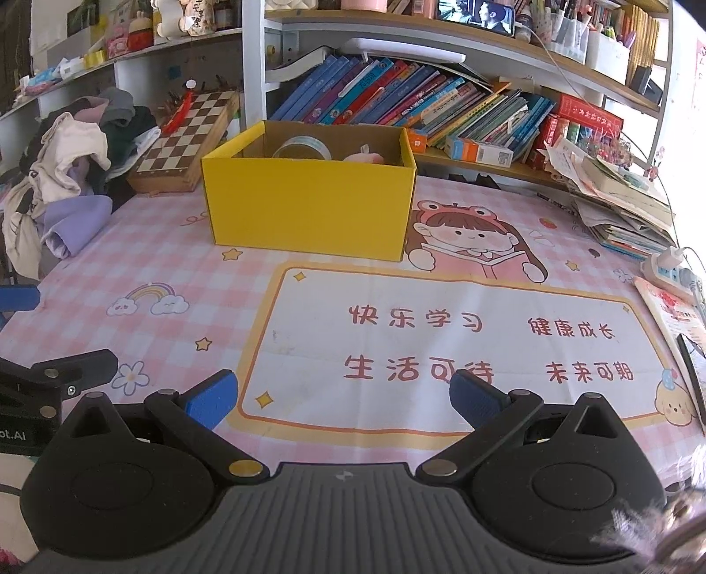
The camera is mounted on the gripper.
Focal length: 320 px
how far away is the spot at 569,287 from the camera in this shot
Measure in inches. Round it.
14

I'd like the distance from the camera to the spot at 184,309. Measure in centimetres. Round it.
31

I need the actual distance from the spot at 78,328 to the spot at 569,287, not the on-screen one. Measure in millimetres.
604

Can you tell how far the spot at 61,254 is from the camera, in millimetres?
365

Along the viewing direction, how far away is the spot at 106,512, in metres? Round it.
0.04

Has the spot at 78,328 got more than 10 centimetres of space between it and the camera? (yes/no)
yes

